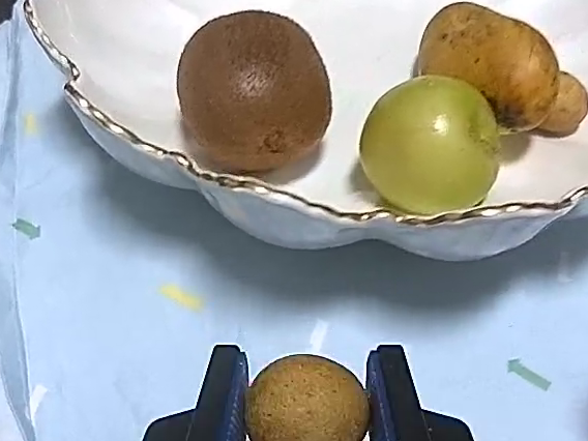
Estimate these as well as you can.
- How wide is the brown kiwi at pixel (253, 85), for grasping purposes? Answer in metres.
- 0.052m
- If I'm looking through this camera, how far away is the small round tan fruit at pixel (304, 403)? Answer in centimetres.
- 10.5cm
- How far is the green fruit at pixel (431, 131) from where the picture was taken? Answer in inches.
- 7.8in
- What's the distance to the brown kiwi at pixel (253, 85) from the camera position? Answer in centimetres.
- 20.5cm
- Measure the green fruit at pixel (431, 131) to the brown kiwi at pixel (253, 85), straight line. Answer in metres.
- 0.059m
